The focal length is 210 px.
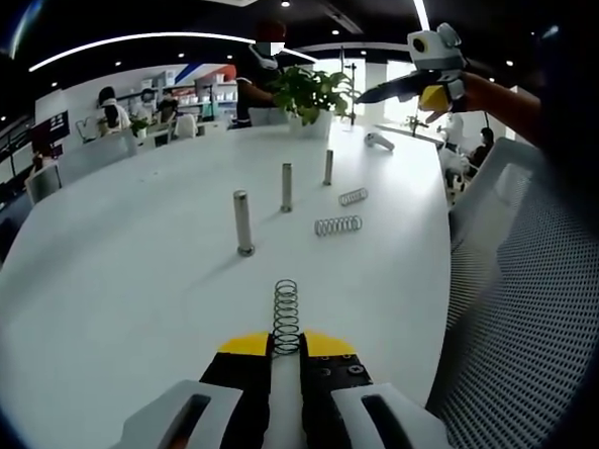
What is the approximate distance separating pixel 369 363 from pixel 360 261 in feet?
0.323

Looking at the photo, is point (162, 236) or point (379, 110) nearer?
point (162, 236)

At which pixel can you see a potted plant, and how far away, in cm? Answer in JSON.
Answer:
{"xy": [310, 89], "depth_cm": 71.8}

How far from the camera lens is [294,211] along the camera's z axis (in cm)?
26.8

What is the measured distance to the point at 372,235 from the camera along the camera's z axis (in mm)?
226

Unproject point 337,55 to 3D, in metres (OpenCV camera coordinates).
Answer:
(1.082, -4.613, 4.399)

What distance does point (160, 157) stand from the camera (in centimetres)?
63.7

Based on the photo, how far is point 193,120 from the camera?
93.84 inches

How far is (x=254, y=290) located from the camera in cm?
15.4

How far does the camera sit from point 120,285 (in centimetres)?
13.9

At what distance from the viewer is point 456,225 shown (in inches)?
10.28

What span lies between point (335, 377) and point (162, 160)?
754 mm

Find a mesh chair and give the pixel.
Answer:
(517,287)

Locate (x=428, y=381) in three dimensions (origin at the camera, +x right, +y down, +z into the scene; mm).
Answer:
(81, 94, 86)

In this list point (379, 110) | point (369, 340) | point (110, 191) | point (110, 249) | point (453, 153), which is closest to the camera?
point (369, 340)

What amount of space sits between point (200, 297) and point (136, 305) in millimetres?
58

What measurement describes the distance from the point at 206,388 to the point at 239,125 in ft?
5.760

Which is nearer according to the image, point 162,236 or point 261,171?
point 162,236

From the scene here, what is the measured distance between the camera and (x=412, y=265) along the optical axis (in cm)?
18.3
